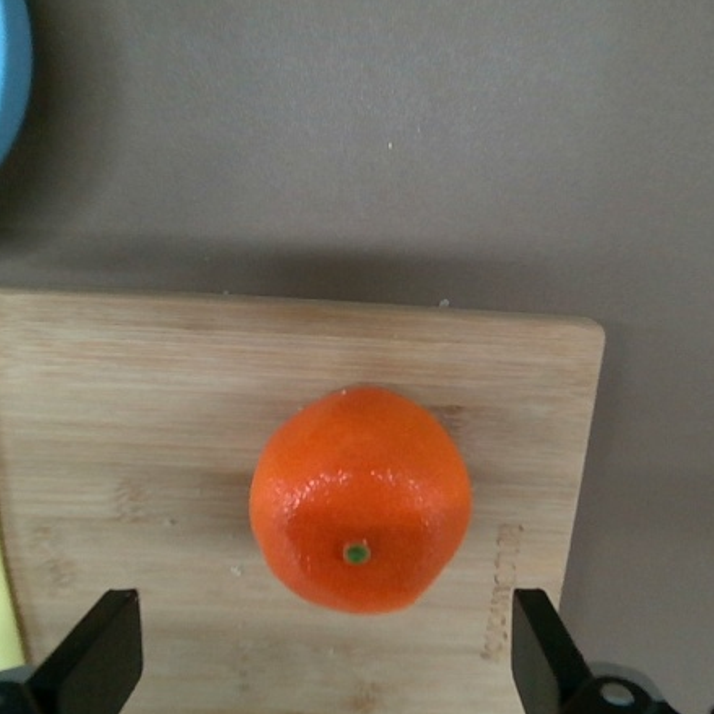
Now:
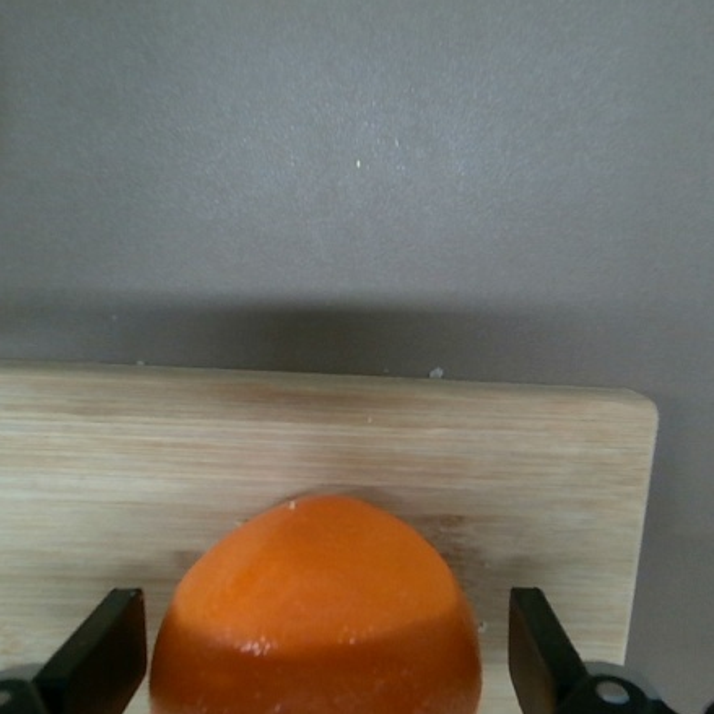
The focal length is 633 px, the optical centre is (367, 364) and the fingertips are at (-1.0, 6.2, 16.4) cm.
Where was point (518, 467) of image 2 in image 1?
[501, 372]
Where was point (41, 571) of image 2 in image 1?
[158, 442]
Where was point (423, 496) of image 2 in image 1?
[433, 392]
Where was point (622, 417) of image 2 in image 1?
[578, 336]
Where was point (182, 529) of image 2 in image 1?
[260, 413]
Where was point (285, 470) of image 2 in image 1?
[334, 371]
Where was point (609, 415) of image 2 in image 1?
[568, 335]
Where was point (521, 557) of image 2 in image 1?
[502, 437]
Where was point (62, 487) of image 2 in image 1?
[174, 381]
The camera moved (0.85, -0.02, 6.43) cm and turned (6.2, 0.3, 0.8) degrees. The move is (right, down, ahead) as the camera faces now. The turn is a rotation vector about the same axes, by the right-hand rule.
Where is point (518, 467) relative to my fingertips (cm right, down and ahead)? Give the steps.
Match in image 1: (501, 372)
Lens distortion: small
Corrected for the turn = (501, 372) rotated by (-6.2, -0.3, -0.8) degrees = (499, 439)
Shift in y = 439 - 467 = -28 px
Pixels from centre = 439 - 364 = 75 px
Depth = (focal length × move down - pixels from centre × move ahead) / shift = (633 × (-0.02) - 75 × 6.43) / (-28) = (-12.66 - 482.25) / (-28) = -494.91 / (-28) = 17.7 cm
Right of the camera = (x - centre x) × depth / focal length = (518 - 367) × 17.7 / 633 = 4.2 cm
Down from the camera = (y - centre y) × depth / focal length = (467 - 364) × 17.7 / 633 = 2.9 cm
From the fingertips = (right, down, depth) - fingertips = (4.2, 2.9, 17.7) - (-1.0, 6.2, 16.4) = (5.2, -3.3, 1.3) cm
Between the fingers? no
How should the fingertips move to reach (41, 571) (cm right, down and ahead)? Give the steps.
Match in image 1: (158, 442)
Lens distortion: small
Corrected for the turn = (158, 442) rotated by (-6.2, -0.3, -0.8) degrees = (152, 516)
Shift in x = 152 - 41 = 111 px
Pixels from centre = 152 - 367 = -215 px
Depth = (focal length × move right - pixels from centre × move ahead) / shift = (633 × 0.85 - (-215) × 6.43) / 111 = (538.05 - (-1382.45)) / 111 = 1920.5 / 111 = 17.3 cm
Right of the camera = (x - centre x) × depth / focal length = (41 - 367) × 17.3 / 633 = -8.9 cm
Down from the camera = (y - centre y) × depth / focal length = (571 - 364) × 17.3 / 633 = 5.7 cm
From the fingertips = (right, down, depth) - fingertips = (-8.9, 5.7, 17.3) - (-1.0, 6.2, 16.4) = (-7.9, -0.5, 0.9) cm
Between the fingers? no
